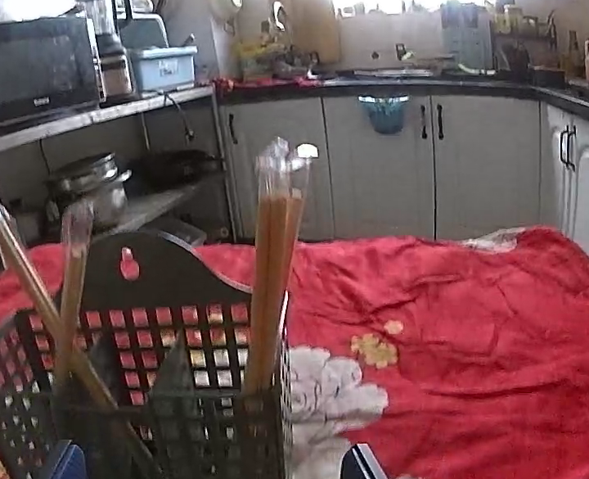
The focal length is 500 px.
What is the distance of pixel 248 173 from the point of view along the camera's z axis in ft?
6.748

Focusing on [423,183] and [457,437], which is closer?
[457,437]

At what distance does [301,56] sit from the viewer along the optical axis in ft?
7.456

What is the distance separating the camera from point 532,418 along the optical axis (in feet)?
0.997

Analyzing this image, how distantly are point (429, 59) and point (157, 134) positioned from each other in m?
1.254

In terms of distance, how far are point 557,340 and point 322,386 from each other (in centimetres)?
21.3

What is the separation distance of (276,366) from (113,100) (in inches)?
55.26

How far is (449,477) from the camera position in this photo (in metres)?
0.269

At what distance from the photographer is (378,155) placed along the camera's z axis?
1.878m

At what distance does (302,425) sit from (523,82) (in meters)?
1.883

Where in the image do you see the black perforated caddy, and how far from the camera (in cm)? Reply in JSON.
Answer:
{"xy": [194, 429], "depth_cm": 21.7}

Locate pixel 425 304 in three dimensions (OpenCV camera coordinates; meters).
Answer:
(0.126, 0.058, 0.467)

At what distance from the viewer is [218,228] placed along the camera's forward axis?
207.9 centimetres

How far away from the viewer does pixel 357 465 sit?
4.03 inches

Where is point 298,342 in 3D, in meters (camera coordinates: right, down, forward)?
(0.004, 0.089, 0.433)

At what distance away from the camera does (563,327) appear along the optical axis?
1.328 ft

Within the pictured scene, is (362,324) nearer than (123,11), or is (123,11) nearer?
(362,324)

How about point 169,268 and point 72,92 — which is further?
point 72,92
